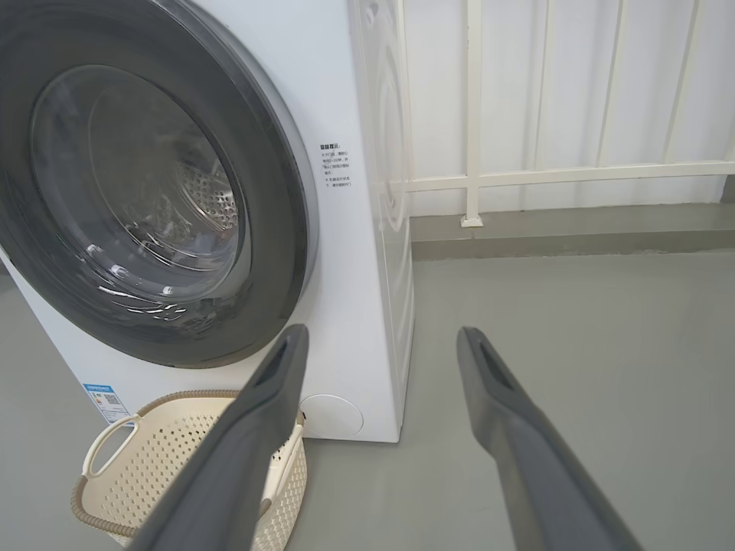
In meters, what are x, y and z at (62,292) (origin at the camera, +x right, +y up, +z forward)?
(-0.425, -0.024, 0.520)

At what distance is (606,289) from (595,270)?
11.3cm

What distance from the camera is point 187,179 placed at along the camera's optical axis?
47.9 centimetres

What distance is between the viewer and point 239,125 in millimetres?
363

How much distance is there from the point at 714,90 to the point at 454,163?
73.6 centimetres

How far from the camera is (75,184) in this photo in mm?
507

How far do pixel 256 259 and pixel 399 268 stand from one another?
26.6 cm

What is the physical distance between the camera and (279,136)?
1.189 feet

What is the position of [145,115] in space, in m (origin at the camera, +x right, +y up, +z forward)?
(-0.254, 0.183, 0.426)

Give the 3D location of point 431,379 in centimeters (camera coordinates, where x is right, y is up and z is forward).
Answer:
(12.4, -20.2, 73.5)

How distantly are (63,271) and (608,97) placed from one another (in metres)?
1.305

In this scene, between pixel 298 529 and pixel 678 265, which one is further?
pixel 678 265

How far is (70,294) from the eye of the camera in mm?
521

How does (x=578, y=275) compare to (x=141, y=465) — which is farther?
(x=578, y=275)

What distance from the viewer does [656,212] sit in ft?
3.819

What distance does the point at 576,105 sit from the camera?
1059mm

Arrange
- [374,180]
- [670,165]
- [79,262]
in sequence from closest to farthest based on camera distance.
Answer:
1. [374,180]
2. [79,262]
3. [670,165]

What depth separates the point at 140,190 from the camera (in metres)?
0.502

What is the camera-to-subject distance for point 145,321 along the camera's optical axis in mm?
518

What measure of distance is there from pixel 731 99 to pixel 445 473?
127.1cm

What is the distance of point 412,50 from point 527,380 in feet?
2.872

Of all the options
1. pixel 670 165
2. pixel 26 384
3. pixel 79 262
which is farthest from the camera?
pixel 670 165

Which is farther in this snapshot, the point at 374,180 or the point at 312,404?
the point at 312,404
